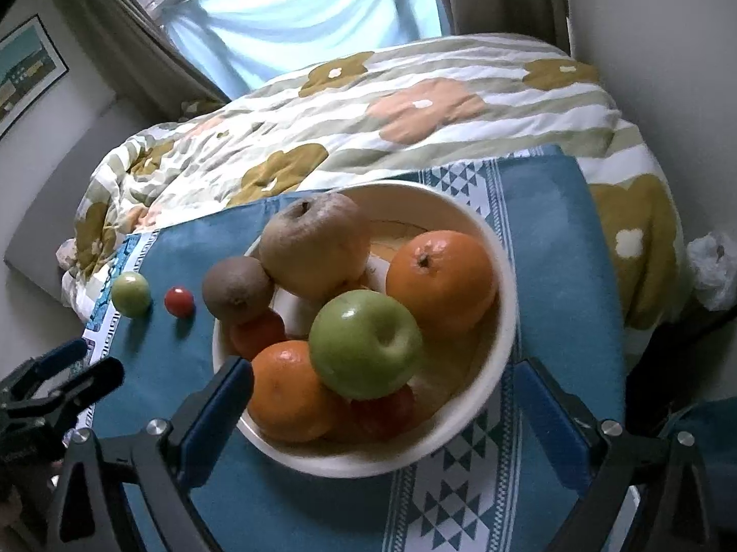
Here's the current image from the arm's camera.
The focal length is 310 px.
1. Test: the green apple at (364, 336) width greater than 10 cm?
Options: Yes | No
No
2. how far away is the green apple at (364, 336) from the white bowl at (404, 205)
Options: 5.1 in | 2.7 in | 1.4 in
5.1 in
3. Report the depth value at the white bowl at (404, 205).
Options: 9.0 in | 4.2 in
9.0 in
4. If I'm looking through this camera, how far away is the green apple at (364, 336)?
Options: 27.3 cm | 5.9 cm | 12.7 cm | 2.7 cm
12.7 cm
